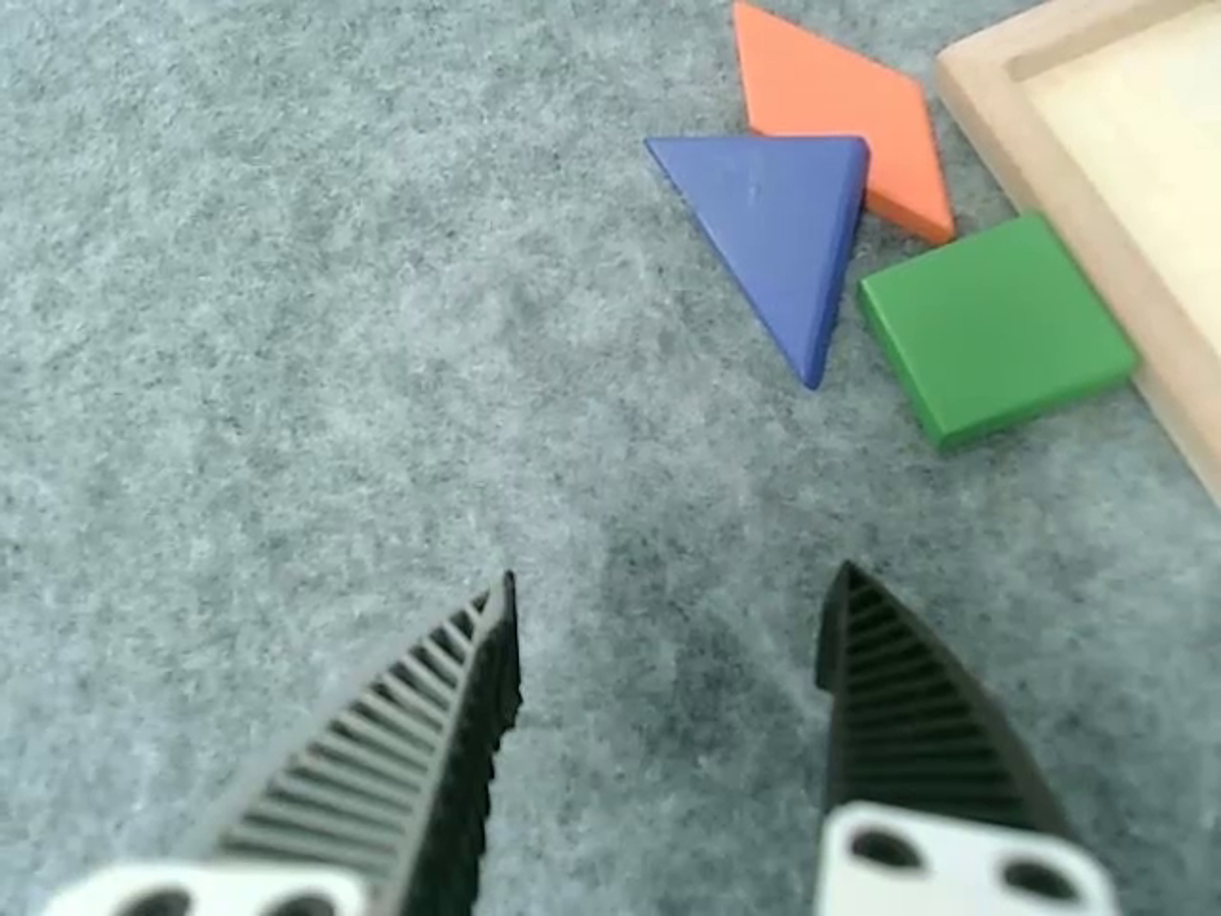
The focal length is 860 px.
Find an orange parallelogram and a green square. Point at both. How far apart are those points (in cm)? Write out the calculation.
Orange parallelogram: at (838, 107), depth ≈ 17.8 cm
Green square: at (993, 323), depth ≈ 15.6 cm
Gap across the image ≈ 5.3 cm
Depth gap = 17.8 - 15.6 = 2.2 cm
Distance = sqrt(gap across the image^2 + depth gap^2) = sqrt(5.3^2 + 2.2^2) = 5.7 cm
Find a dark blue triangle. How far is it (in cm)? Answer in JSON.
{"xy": [773, 222], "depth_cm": 17.0}
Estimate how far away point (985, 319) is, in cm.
15.7
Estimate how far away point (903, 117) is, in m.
0.176
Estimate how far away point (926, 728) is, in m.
0.093
